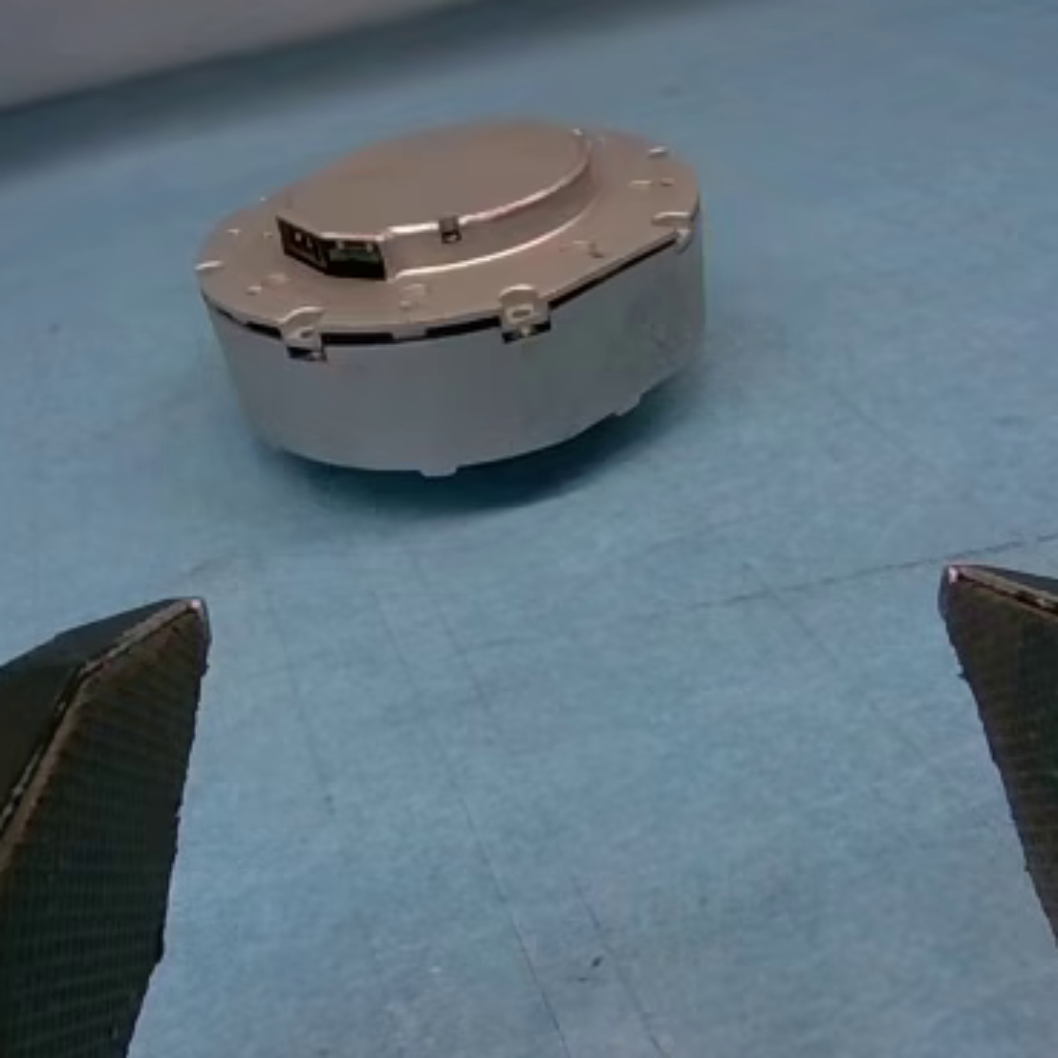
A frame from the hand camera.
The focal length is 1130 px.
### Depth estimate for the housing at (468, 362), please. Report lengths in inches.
I'd estimate 7.3 inches.

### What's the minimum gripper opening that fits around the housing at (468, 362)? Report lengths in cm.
Around 8.8 centimetres across.

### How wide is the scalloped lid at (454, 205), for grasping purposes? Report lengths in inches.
My estimate is 3.4 inches.

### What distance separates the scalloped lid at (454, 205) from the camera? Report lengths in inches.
Its depth is about 7.7 inches.

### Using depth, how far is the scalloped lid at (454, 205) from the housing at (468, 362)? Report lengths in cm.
About 3.0 centimetres.

